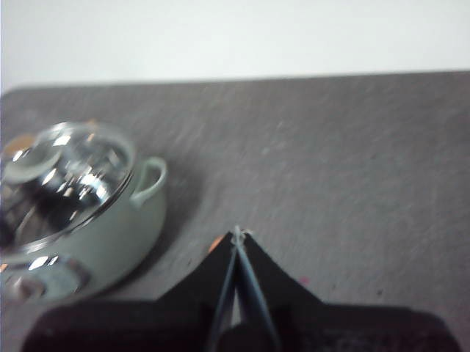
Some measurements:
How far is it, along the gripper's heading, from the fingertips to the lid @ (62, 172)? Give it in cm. Looks like 33.8 centimeters.
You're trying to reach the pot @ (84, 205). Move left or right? Easy: left.
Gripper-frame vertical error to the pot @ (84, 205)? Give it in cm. For the arm to point straight at the pot @ (84, 205), its up/down shift in the tool frame is 15.6 centimeters down.
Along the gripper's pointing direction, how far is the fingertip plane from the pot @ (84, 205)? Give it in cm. 34.3 centimeters in the pointing direction.
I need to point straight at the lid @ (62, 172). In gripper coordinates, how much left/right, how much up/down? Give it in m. Move the gripper 0.258 meters to the left and 0.100 meters down.
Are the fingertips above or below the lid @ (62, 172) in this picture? The fingertips appear below the lid @ (62, 172) in the picture.
